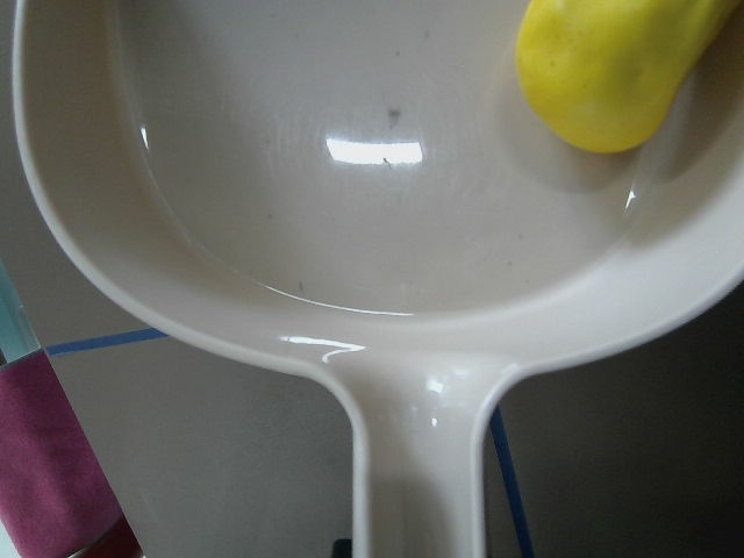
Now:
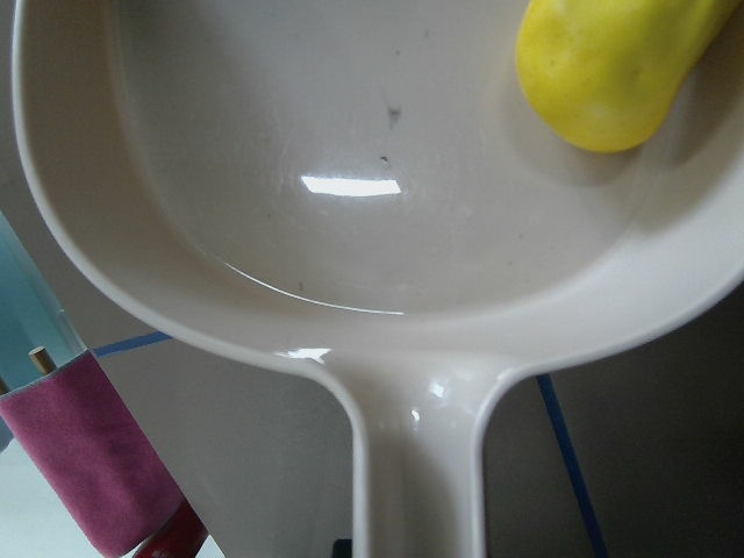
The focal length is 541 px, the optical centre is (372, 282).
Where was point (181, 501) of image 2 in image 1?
[119, 516]
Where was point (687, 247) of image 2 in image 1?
[616, 287]
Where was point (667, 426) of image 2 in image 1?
[611, 479]
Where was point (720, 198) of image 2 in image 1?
[650, 245]
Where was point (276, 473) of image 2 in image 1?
[218, 494]
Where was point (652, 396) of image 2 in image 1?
[599, 448]
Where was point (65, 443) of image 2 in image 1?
[5, 442]
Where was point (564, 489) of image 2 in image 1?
[506, 536]
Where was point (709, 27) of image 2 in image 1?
moved
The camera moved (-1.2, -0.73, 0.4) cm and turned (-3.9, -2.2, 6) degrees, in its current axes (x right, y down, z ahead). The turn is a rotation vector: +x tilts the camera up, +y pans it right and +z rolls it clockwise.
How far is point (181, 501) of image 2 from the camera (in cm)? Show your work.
In image 1: (119, 516)
Lens distortion: small
Corrected for the turn = (119, 516) rotated by (3.9, 2.2, -6) degrees = (173, 493)
Parallax in x = 173 - 181 = -8 px, too small to triangulate
Depth ≈ 66.7 cm
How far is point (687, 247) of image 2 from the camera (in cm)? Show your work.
In image 1: (616, 287)
Lens distortion: small
Corrected for the turn = (616, 287) rotated by (3.9, 2.2, -6) degrees = (640, 223)
Parallax in x = 640 - 687 = -47 px
Pixels from centre = 640 - 372 = 268 px
Depth = (focal length × move right - pixels from centre × move ahead) / parallax = (541 × (-1.2) - 268 × 0.4) / (-47) = (-649.2 - 107.2) / (-47) = -756.4 / (-47) = 16.1 cm
